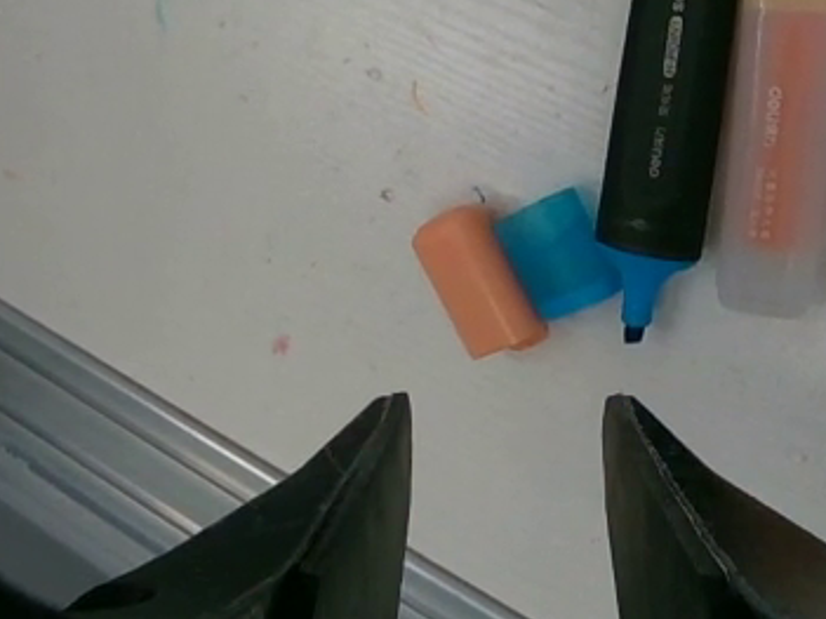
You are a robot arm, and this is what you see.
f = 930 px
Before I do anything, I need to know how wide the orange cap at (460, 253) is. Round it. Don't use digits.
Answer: Two centimetres
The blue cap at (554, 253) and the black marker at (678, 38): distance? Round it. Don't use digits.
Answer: Seven centimetres
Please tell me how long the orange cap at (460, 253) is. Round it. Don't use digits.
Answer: Four centimetres
